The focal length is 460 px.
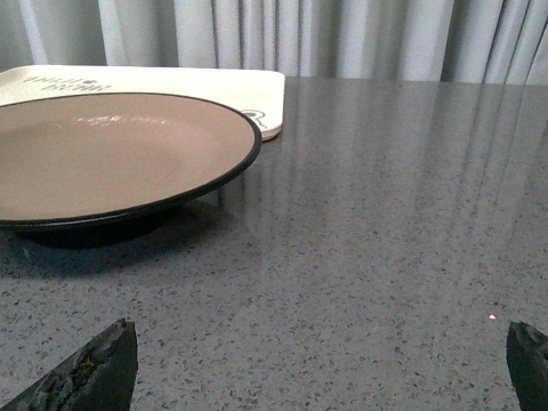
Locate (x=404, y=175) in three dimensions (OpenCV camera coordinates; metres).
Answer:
(0.109, -0.025, 0.380)

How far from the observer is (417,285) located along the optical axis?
24.3 centimetres

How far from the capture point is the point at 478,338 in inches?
8.16

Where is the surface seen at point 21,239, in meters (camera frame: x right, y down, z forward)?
(-0.157, 0.021, 0.280)

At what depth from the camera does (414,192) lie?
1.150 feet

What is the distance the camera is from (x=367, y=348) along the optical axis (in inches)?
7.87

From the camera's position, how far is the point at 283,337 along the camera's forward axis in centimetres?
20.6

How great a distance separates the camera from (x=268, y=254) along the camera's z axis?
269 mm

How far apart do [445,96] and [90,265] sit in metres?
0.531

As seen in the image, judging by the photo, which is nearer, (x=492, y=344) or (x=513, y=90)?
(x=492, y=344)

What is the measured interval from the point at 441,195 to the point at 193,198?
0.205 metres

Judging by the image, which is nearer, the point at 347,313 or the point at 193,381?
the point at 193,381

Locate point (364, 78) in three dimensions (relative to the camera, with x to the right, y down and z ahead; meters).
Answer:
(0.140, -0.196, 0.714)

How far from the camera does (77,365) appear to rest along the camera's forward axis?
0.258ft

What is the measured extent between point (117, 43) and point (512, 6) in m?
0.571

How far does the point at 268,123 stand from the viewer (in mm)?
465

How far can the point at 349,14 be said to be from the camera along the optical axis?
68.2 centimetres

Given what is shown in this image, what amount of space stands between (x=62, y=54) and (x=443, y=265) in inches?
26.83

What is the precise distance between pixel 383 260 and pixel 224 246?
9.5 cm

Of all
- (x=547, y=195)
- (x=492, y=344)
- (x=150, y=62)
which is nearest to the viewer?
(x=492, y=344)

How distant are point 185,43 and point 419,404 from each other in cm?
64.5

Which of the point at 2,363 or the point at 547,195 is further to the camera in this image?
the point at 547,195

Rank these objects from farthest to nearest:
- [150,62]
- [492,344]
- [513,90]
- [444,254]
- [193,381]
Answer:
[150,62] > [513,90] > [444,254] > [492,344] > [193,381]
